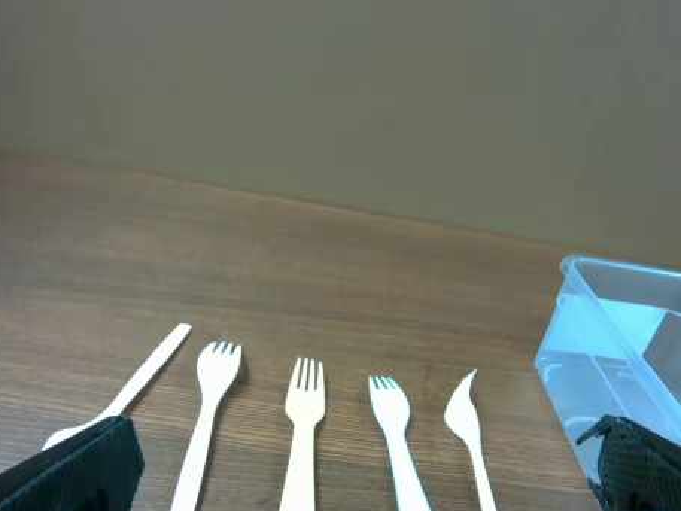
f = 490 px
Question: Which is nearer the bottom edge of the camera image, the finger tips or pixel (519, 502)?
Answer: Pixel (519, 502)

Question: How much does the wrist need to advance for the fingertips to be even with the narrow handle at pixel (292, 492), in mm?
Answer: 115 mm

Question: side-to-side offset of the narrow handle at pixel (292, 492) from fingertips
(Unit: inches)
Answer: Left: 1.7 in

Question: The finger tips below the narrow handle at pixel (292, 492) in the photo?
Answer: No

